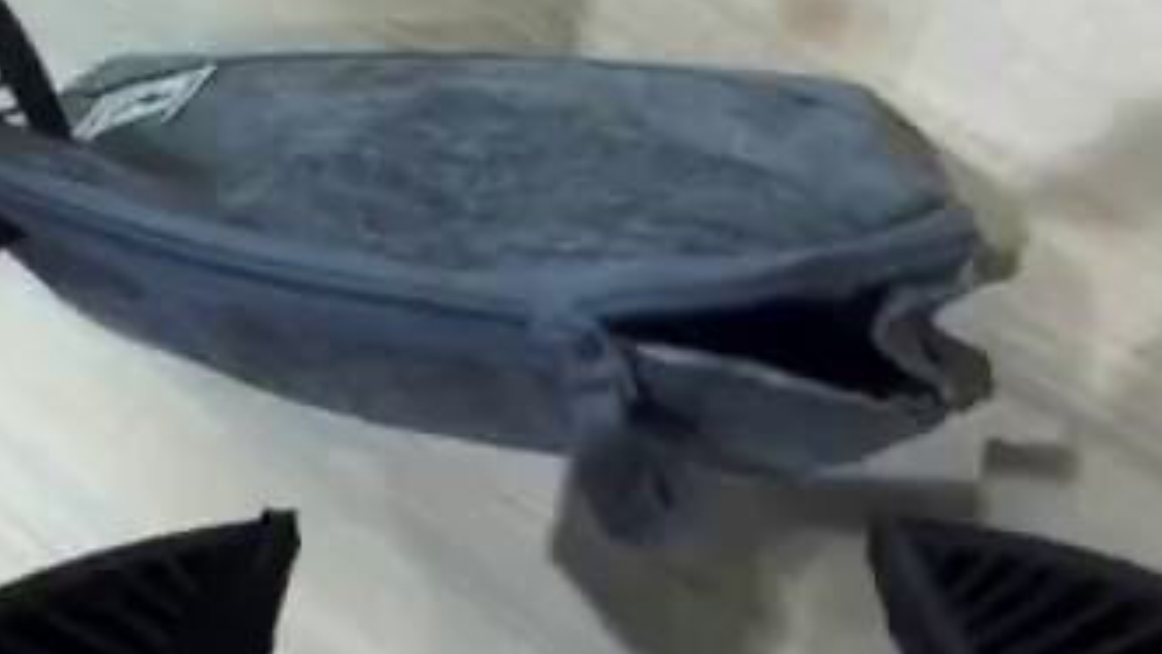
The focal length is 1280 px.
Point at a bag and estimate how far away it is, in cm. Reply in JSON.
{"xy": [603, 260], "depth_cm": 20.9}
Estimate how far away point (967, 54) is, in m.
0.263
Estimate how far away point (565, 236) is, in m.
0.215
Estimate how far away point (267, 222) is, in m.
0.227
